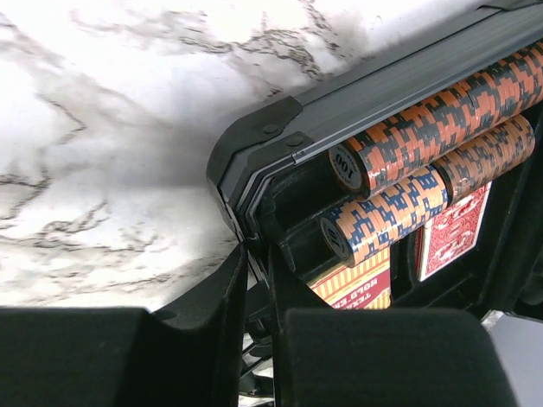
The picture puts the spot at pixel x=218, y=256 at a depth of 0.201m.
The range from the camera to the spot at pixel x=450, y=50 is 0.154m.
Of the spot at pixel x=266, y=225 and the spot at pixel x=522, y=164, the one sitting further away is the spot at pixel x=522, y=164.
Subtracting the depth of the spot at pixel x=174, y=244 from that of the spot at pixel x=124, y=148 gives -0.039m.
